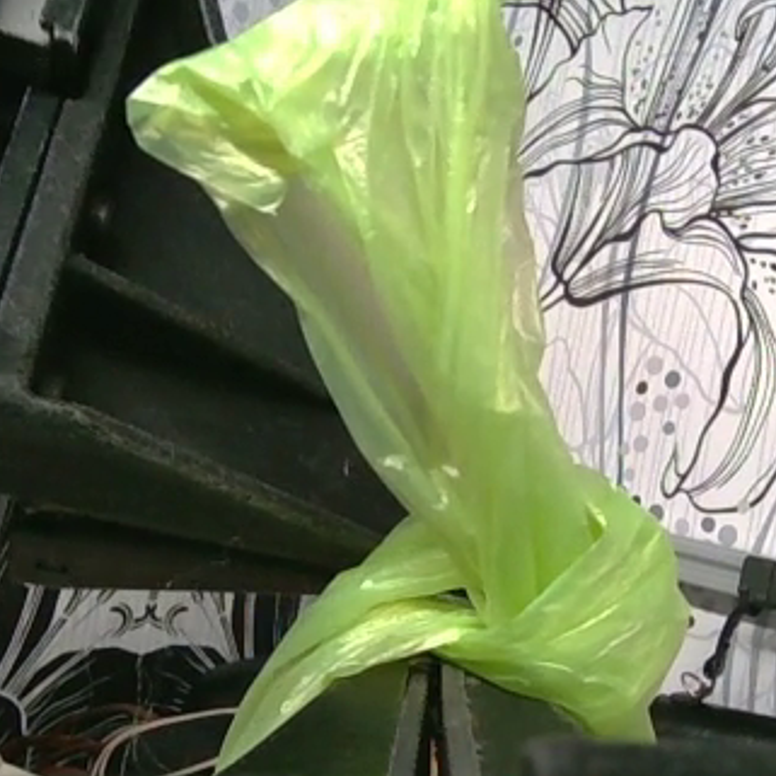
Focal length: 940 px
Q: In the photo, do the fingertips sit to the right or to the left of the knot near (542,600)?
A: Left.
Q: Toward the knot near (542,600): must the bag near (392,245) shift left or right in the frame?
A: Right.
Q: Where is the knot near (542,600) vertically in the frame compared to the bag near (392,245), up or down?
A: Down.
